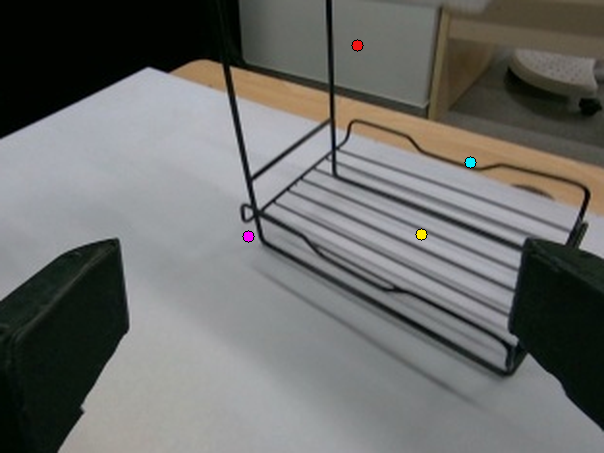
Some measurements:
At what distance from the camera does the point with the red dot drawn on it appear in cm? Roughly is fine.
155
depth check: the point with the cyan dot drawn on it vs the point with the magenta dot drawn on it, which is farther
point with the cyan dot drawn on it
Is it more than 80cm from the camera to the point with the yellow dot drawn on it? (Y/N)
N
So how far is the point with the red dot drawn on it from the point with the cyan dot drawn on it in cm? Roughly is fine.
127
